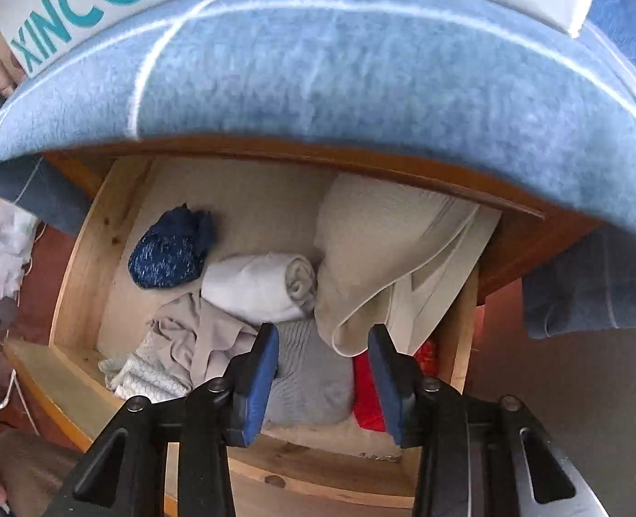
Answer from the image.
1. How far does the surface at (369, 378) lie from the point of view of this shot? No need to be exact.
7 in from the camera.
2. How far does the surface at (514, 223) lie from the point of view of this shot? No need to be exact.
6 in from the camera.
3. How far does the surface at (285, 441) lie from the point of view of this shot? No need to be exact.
8 in from the camera.
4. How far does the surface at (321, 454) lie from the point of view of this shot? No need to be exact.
8 in from the camera.
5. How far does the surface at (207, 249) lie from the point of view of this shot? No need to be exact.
10 in from the camera.
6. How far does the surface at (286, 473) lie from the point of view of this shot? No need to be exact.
6 in from the camera.
